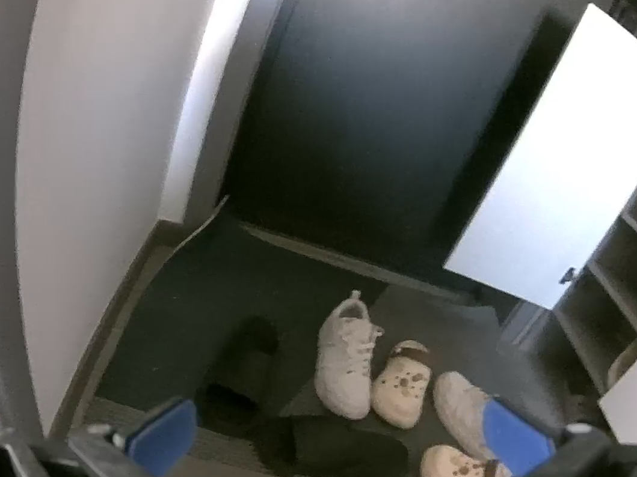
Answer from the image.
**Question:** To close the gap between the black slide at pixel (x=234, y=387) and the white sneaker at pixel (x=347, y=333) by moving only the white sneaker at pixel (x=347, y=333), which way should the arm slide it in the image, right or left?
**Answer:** left

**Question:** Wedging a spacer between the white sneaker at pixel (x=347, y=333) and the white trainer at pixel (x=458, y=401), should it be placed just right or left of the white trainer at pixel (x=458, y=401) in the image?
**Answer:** left

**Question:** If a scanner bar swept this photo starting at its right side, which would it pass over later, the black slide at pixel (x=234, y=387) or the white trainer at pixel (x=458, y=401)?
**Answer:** the black slide

